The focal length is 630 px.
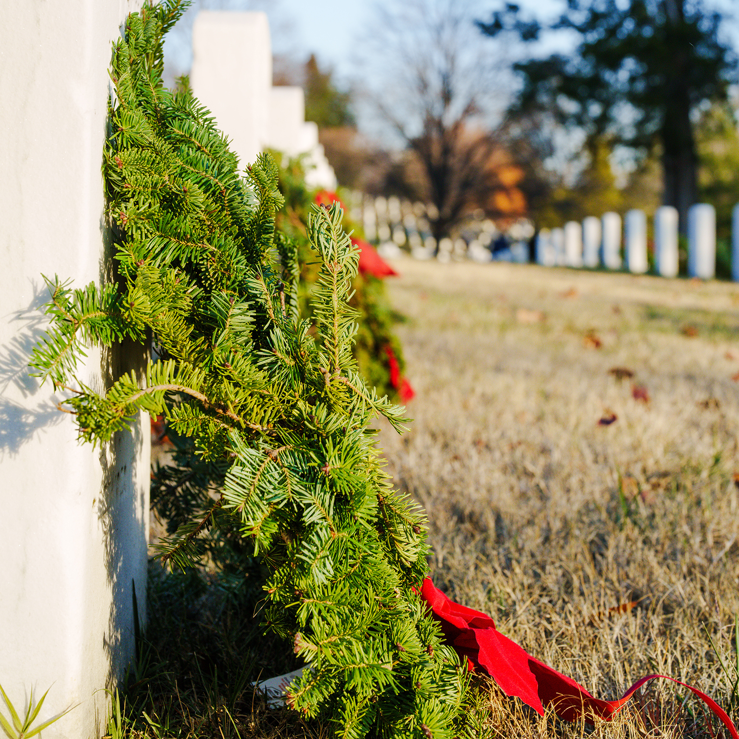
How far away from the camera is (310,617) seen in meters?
0.92

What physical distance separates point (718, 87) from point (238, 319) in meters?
17.0

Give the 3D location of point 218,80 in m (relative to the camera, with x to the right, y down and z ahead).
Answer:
(-0.69, -1.31, 2.87)

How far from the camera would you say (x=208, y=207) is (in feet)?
3.35

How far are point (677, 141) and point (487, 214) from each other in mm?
14074

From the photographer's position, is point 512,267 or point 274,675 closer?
point 274,675

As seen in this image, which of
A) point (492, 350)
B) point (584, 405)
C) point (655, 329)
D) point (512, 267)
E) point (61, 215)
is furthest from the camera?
point (512, 267)

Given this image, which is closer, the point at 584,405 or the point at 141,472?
the point at 141,472

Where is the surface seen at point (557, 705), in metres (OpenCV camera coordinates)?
(0.32, 0.57, 1.07)

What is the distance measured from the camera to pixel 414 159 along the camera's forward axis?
2800cm

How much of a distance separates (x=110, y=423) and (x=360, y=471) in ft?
1.16

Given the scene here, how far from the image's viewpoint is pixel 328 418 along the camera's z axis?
95 centimetres

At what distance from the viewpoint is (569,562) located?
5.11 ft

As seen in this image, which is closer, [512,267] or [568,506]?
[568,506]

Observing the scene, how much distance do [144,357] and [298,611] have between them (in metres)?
0.58

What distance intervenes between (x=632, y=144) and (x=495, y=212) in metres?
12.4

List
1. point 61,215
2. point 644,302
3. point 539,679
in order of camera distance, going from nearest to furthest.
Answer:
point 61,215 < point 539,679 < point 644,302

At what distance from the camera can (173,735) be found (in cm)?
104

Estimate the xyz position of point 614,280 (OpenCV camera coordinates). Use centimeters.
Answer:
(370, -135, 953)

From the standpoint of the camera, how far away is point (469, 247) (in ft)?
93.6

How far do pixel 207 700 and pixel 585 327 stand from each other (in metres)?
4.48

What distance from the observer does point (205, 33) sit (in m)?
2.84

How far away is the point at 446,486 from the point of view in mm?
2002
